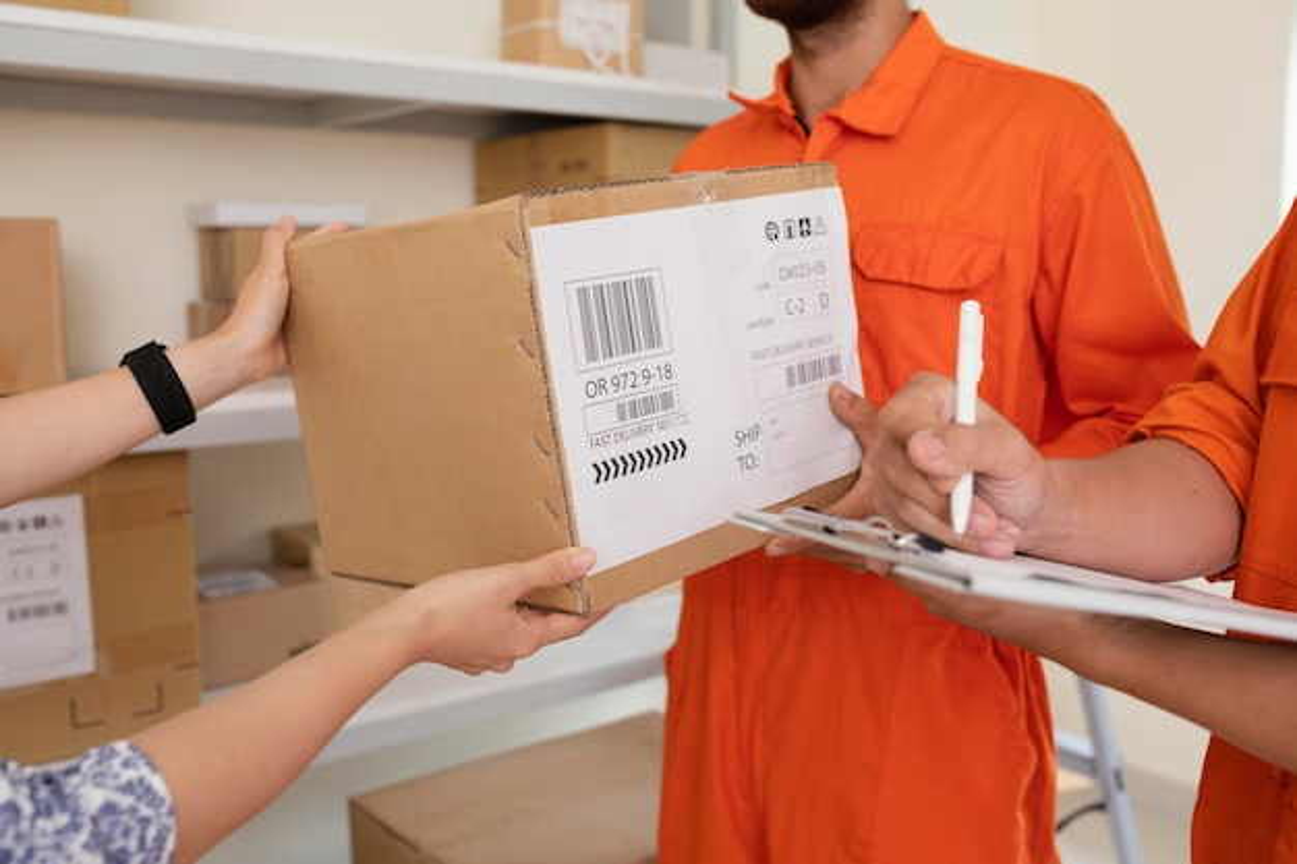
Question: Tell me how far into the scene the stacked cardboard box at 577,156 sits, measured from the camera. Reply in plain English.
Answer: Looks like 7.4 ft.

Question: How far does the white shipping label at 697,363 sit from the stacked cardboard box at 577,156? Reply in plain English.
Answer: The distance is about 3.3 ft.

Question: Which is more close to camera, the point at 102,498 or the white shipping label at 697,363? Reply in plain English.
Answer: The white shipping label at 697,363 is closest.

